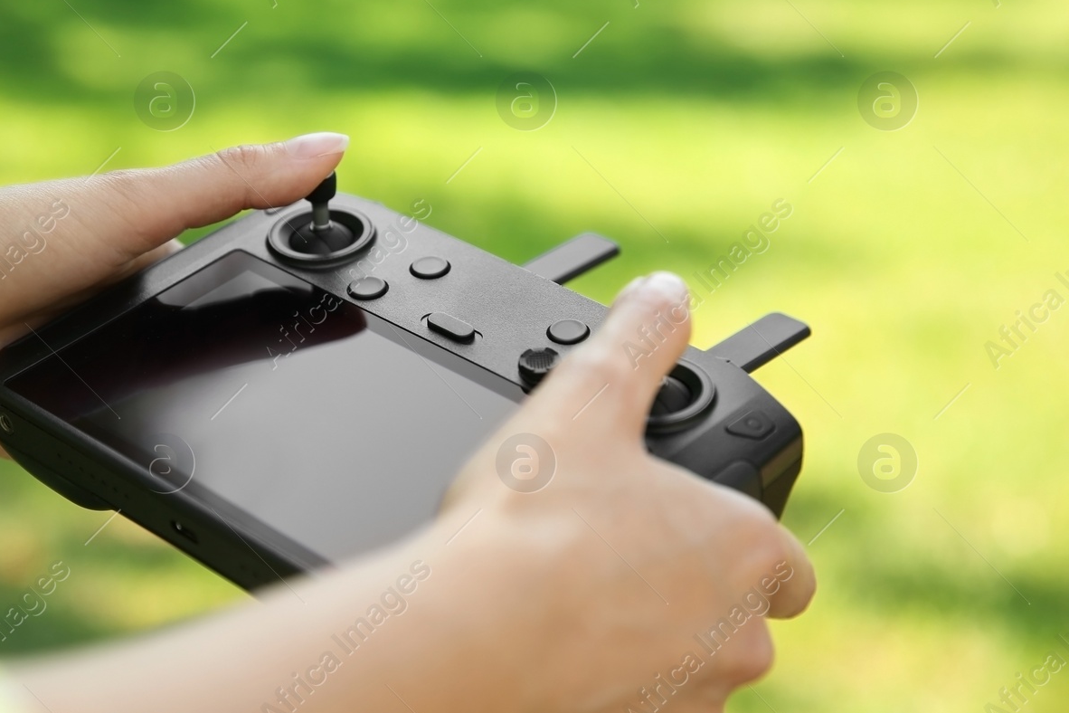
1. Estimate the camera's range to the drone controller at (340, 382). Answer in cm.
Approximately 41.3 cm.
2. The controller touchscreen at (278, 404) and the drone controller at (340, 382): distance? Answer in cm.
Roughly 1.4 cm.
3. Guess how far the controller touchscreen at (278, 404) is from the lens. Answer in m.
0.410 m, roughly.
